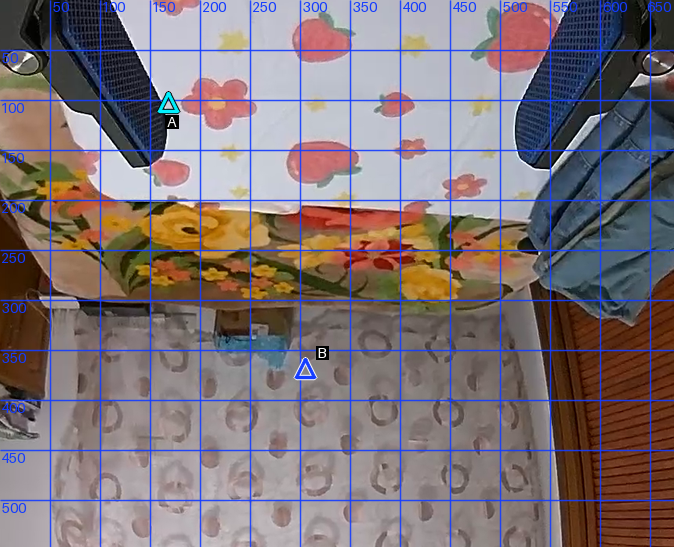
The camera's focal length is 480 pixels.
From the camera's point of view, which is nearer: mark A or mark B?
mark A
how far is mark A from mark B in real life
73.7 inches
